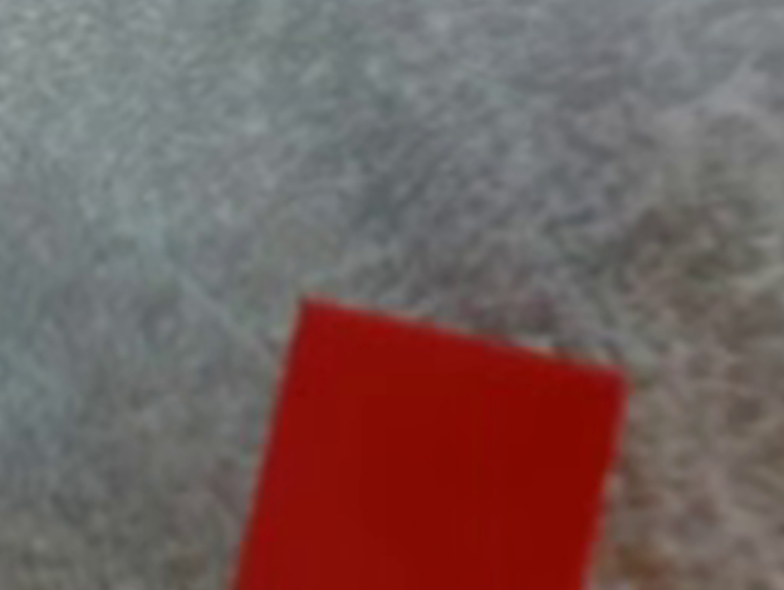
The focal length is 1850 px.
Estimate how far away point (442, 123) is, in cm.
25.4
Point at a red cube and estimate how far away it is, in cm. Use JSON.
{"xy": [423, 494], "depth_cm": 21.1}
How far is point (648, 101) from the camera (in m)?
0.251
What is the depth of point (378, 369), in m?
0.213
